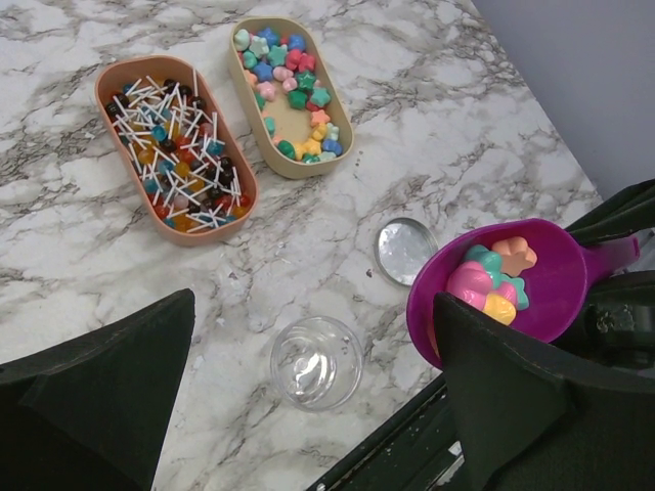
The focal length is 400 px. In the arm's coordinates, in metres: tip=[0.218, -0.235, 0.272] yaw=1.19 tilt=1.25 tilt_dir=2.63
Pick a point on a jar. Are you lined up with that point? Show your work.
Jar: pixel (316, 362)
Where the gripper would land if it went straight down: (225, 358)
Error right in the image ≈ 0.091 m
Error up in the image ≈ -0.001 m
Image right, in the arm's axes = (cos(yaw), sin(yaw)) = (cos(1.19), sin(1.19)) = (0.372, 0.928)
Image up, in the arm's axes = (-sin(yaw), cos(yaw)) = (-0.928, 0.372)
Move = error right × image right + error up × image up = 0.091 × (0.372, 0.928) + (-0.001) × (-0.928, 0.372) = (0.035, 0.084) m
Goal = tip + move = (0.218, -0.235) + (0.035, 0.084) = (0.253, -0.151) m
Distance to move = √(0.035² + 0.084²) = 0.091 m
Lined up (within 0.02 m)? 0.091 ≥ 0.02, so no
